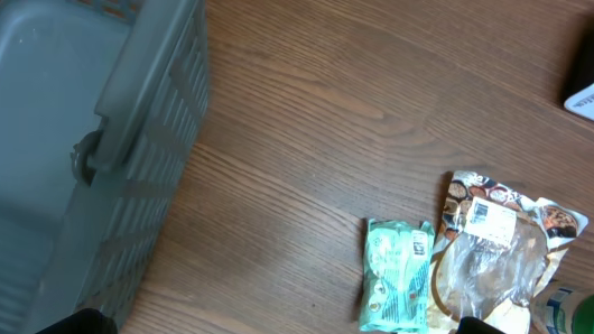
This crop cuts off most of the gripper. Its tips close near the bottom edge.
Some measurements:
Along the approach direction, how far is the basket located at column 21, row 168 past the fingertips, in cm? ~28.0cm.
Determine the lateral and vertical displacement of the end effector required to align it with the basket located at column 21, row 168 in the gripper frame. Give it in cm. 26.8cm left, then 6.1cm down.
